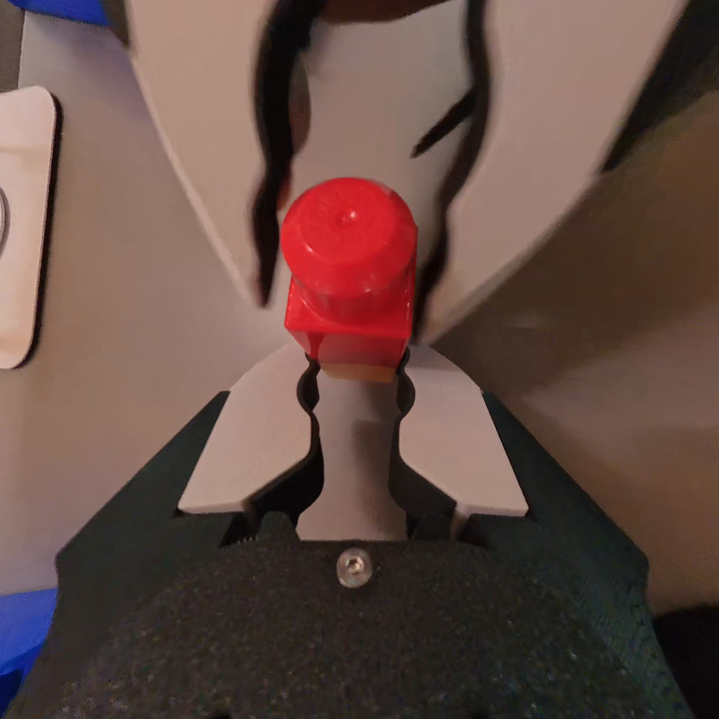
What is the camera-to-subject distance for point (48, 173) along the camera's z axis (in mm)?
234

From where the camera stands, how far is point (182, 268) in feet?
0.660

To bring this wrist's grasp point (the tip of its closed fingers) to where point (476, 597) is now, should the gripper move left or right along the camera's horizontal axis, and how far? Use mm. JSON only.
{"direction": "right", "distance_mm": 19}

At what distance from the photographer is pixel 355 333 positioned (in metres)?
0.072

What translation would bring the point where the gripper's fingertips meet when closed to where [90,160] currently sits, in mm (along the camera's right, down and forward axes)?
(-202, -141, 84)

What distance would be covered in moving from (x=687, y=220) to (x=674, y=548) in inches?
5.41

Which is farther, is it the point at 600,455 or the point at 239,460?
the point at 600,455

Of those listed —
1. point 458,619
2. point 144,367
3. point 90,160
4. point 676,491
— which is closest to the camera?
point 458,619

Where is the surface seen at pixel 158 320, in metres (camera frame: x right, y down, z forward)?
(-0.137, -0.026, 0.206)

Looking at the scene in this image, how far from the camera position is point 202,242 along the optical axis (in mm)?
198

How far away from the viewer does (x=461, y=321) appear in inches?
5.98

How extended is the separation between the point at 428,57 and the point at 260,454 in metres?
0.213

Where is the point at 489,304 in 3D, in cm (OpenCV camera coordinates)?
(6.4, -2.7, 14.8)

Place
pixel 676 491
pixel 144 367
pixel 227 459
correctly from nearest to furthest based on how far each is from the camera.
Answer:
pixel 227 459 < pixel 676 491 < pixel 144 367

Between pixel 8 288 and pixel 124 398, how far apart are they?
148 millimetres

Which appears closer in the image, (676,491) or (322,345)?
(322,345)

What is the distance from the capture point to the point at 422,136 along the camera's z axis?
16.0 centimetres

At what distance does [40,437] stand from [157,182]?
21.3cm

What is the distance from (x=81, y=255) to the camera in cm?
22.7

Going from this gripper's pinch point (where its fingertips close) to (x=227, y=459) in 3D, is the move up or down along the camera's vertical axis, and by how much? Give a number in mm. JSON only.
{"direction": "down", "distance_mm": 33}

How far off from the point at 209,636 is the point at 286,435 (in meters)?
0.040

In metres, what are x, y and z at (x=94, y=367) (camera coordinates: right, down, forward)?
(-0.193, 0.006, 0.220)

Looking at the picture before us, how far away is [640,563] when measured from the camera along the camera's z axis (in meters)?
0.118

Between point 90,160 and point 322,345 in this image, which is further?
point 90,160

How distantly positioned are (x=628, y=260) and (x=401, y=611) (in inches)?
6.48

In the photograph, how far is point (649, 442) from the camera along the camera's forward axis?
129mm

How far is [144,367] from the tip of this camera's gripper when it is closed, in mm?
161
